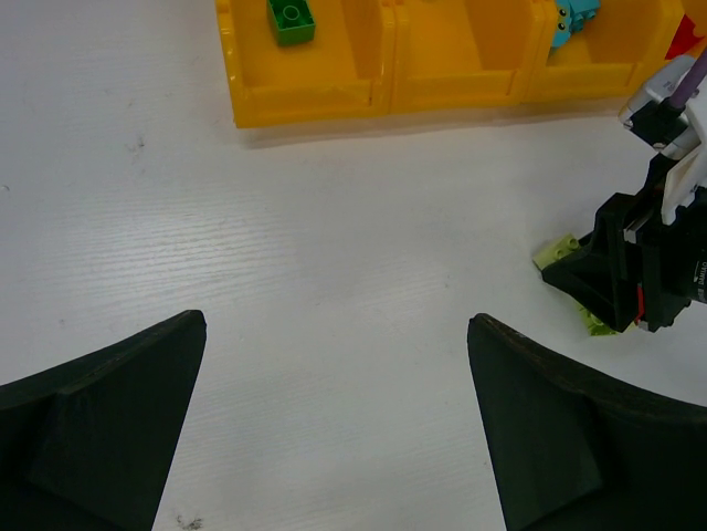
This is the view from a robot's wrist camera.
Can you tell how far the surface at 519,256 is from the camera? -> About 0.367 metres
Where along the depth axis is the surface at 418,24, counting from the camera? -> About 0.390 metres
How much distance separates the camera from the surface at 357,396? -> About 0.320 metres
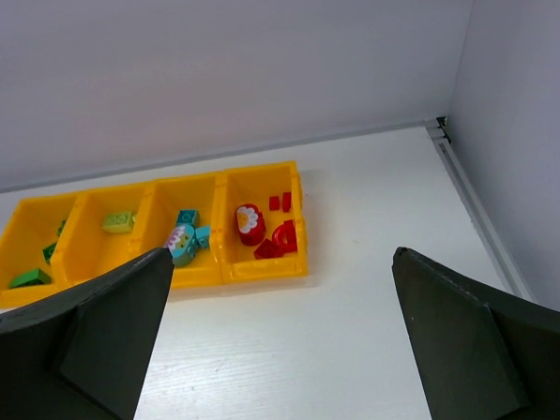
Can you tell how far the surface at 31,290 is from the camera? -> About 0.546 metres
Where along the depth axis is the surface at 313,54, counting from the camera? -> About 0.613 metres
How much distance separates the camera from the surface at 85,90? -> About 0.640 metres
